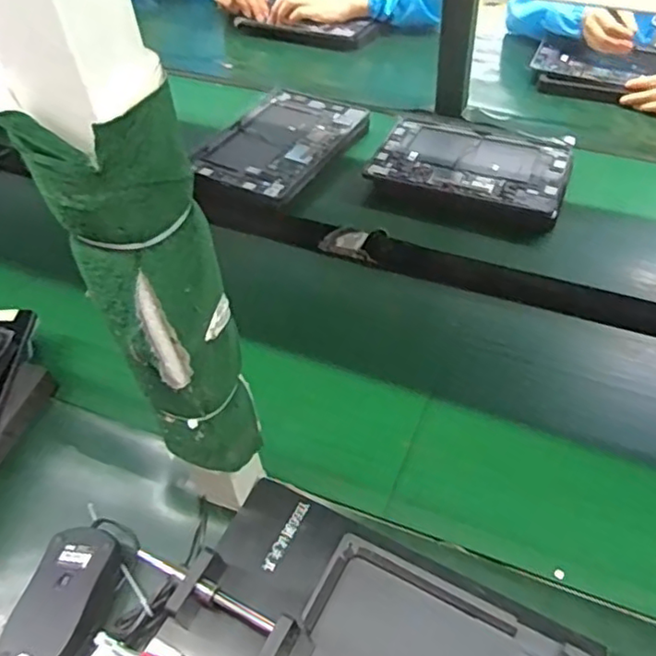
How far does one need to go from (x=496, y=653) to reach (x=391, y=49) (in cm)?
106.5

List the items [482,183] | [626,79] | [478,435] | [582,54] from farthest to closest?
[582,54] > [626,79] > [482,183] > [478,435]

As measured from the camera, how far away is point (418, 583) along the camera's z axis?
0.442m

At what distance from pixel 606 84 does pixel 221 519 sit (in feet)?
2.981

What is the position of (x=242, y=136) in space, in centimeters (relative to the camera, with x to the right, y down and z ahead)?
(-12.4, -28.3, 89.4)

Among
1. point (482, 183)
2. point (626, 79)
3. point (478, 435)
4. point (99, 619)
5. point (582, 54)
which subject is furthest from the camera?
point (582, 54)

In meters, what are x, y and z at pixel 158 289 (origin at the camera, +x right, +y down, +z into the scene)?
(-0.084, -0.020, 0.309)

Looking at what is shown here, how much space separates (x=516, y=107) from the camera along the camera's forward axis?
103.8 cm

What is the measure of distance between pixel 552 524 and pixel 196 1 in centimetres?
133.0

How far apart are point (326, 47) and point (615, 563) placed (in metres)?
1.025

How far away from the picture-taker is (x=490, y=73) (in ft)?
3.957

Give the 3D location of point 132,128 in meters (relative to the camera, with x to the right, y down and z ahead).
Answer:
(-0.079, -0.081, 0.250)

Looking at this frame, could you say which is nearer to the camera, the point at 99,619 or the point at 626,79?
the point at 99,619

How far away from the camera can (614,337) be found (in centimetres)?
64.3

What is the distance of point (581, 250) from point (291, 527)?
508 millimetres

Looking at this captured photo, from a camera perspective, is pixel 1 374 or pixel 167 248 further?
pixel 1 374

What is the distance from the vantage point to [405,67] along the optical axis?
1161mm

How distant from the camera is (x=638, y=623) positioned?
0.439 meters

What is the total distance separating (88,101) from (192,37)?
1190 mm

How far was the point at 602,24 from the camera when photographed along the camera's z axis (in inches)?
36.61

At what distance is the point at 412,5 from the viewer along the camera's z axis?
1138 mm

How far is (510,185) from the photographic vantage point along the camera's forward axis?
0.777 metres

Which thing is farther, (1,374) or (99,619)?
(1,374)
